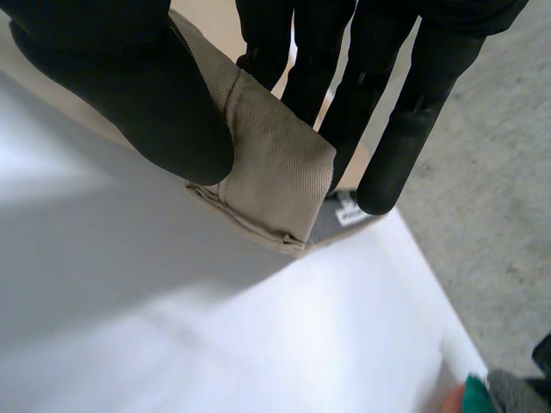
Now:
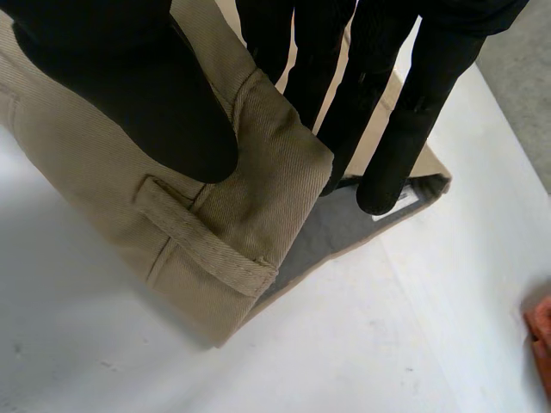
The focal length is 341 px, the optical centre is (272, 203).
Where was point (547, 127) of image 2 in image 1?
[420, 193]
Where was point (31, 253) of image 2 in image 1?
out of view
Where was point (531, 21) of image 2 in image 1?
[395, 88]
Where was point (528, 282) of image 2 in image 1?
[413, 401]
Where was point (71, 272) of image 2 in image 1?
out of view
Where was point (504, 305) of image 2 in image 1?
out of view
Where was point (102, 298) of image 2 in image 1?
out of view
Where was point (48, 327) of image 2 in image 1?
out of view
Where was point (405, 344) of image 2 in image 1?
out of view
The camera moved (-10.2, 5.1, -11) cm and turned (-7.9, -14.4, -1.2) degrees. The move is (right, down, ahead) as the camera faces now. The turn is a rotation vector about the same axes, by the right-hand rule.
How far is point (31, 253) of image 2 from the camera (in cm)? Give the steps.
In image 1: out of view, so can't triangulate
Depth by eye ≈ 13.7 cm
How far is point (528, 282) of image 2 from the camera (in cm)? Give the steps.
In image 1: (413, 401)
Lens distortion: small
With the camera's turn undone = (413, 401) rotated by (7.9, 14.4, 1.2) degrees = (508, 369)
Parallax in y = 369 - 282 = 87 px
Pixels from centre = 369 - 203 = 166 px
Depth = (focal length × move down - pixels from centre × move ahead) / parallax = (341 × 5.1 - 166 × (-11)) / 87 = (1739.1 - (-1826)) / 87 = 3565.1 / 87 = 41.0 cm
